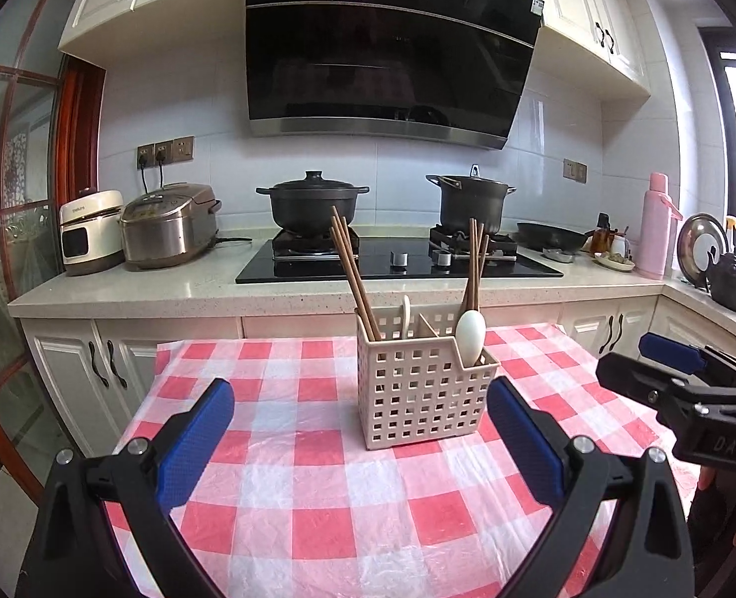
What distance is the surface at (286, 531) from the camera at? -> 8.5 inches
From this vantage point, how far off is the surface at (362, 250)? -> 33.0 inches
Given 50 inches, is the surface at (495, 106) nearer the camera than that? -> yep
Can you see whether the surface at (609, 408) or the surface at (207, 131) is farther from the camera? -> the surface at (207, 131)
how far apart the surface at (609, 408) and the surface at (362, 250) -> 27.5 inches
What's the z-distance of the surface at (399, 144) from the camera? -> 40.0 inches
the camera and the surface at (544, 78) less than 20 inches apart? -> nope
